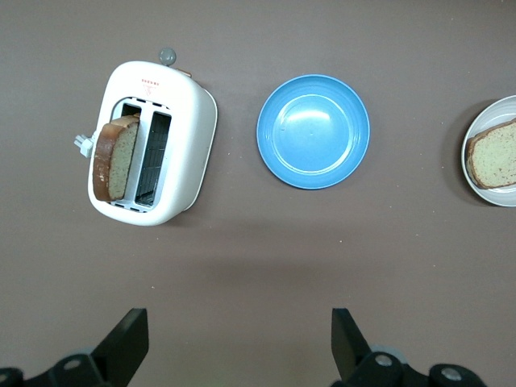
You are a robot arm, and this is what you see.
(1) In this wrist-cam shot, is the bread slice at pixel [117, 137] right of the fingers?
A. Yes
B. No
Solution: B
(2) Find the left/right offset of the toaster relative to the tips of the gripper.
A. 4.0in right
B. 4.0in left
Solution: B
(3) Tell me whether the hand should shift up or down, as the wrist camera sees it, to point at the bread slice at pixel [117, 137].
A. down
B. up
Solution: B
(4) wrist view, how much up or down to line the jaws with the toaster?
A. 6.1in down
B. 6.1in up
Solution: B
